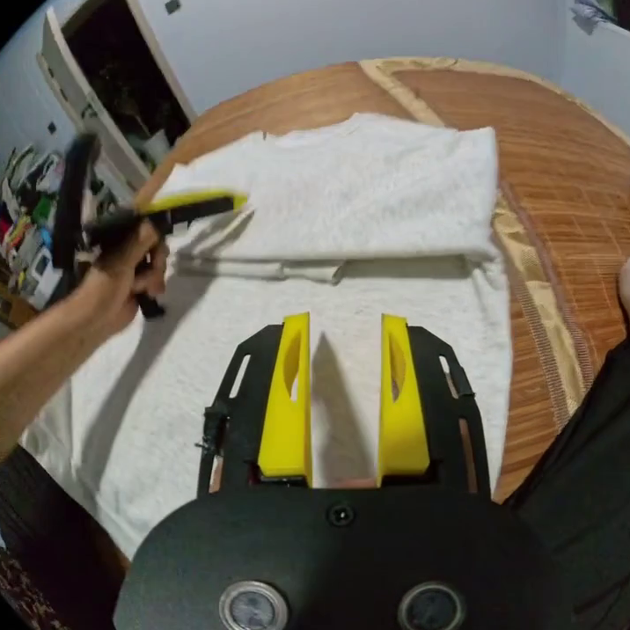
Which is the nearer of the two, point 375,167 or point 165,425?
point 165,425

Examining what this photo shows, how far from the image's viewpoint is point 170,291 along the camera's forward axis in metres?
0.352

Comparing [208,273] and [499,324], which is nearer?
[499,324]

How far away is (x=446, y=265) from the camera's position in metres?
0.222

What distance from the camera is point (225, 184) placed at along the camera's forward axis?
17.32 inches

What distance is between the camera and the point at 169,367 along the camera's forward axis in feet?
0.935

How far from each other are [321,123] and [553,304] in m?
0.586

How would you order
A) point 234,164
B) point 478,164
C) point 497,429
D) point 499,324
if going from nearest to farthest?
1. point 497,429
2. point 499,324
3. point 478,164
4. point 234,164

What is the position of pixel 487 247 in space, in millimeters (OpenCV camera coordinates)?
(156, -65, 186)

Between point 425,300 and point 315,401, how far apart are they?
138 mm

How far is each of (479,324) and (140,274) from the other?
1.171 ft

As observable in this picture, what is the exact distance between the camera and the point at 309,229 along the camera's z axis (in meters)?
0.290

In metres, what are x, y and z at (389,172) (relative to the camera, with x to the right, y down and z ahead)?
(0.102, -0.206, 0.310)

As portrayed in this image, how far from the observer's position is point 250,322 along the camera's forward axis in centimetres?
27.0

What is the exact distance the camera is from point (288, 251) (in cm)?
26.8

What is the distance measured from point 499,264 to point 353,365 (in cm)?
17.0

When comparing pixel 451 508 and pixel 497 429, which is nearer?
pixel 451 508

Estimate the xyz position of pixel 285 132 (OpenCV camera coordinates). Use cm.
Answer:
(-8.4, -44.9, 51.3)

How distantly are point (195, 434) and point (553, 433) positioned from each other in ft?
1.150

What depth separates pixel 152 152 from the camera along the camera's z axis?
241.2 centimetres

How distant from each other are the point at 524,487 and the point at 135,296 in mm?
446

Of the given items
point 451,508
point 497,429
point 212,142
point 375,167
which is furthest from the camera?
point 212,142

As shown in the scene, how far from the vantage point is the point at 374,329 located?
0.219 metres
